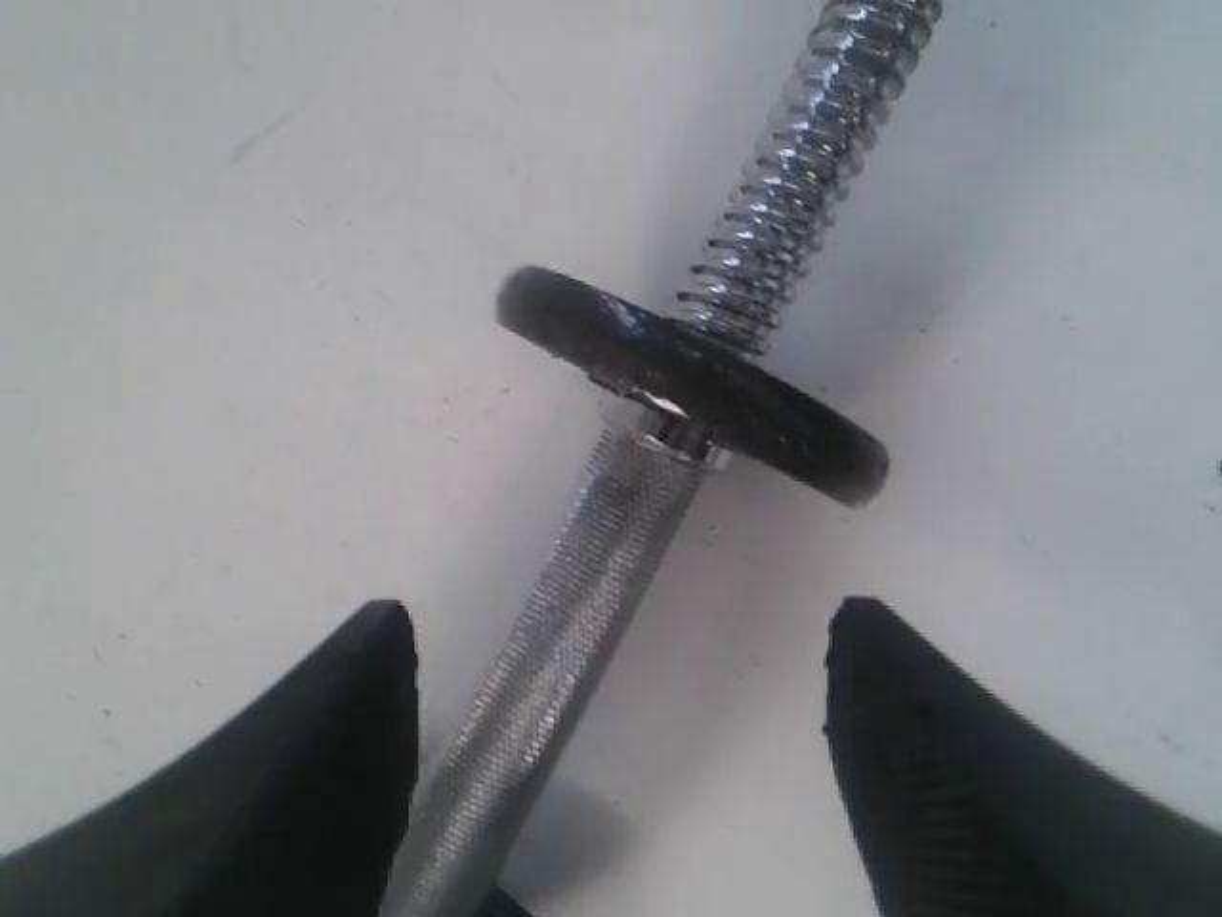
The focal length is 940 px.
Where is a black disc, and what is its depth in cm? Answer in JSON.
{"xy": [764, 409], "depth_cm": 16.1}
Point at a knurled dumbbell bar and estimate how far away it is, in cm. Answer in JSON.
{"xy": [545, 669], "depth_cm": 19.2}
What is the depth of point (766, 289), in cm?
19.6
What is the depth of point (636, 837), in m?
0.238
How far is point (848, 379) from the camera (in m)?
0.239
